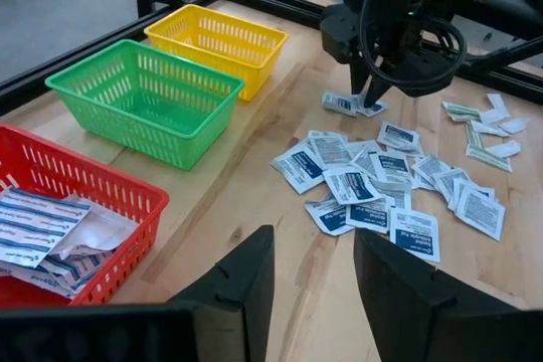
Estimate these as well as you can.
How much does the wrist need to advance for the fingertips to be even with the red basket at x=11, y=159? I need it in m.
0.150

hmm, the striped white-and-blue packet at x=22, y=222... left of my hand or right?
left

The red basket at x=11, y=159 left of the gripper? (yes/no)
yes

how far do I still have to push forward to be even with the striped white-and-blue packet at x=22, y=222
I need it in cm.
10.3

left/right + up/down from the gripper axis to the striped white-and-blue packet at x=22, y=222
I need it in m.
0.194 to the left; 0.046 down

